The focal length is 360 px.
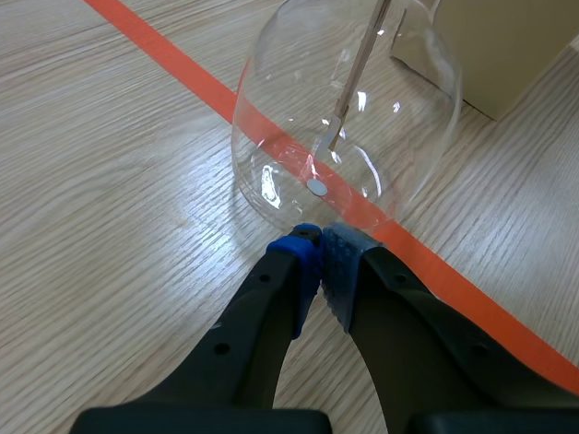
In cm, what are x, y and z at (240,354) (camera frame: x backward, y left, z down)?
(-6.6, 0.9, 2.5)

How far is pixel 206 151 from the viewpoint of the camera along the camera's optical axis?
0.658 feet

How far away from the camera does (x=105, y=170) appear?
184 mm

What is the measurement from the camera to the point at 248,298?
0.273ft

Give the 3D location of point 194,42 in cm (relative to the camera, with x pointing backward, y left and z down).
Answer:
(-24.9, 6.4, -11.9)

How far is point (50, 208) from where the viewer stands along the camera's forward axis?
0.168 meters

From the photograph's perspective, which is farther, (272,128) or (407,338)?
(272,128)

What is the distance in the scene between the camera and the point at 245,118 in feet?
0.685

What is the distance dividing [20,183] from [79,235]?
0.137 ft

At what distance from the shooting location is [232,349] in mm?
67

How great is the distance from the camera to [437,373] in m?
0.069

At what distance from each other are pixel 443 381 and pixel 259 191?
5.21 inches

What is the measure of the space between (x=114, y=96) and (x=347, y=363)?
0.192 meters

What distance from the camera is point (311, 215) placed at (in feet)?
0.588

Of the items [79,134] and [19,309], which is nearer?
[19,309]

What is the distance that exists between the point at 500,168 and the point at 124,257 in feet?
0.751

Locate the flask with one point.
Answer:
(346, 117)

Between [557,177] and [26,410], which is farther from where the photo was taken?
[557,177]
